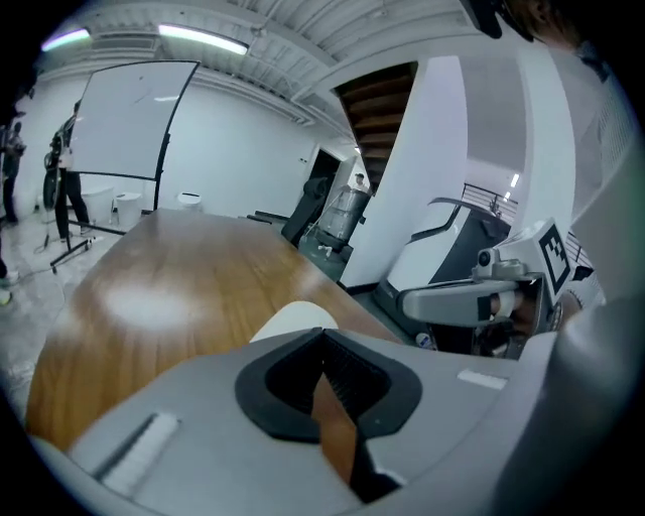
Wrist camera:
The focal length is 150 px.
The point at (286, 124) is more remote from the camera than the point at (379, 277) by 1.05 m.
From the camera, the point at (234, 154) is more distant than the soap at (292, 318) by 2.13 m.
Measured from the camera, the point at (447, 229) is 0.87 m away.
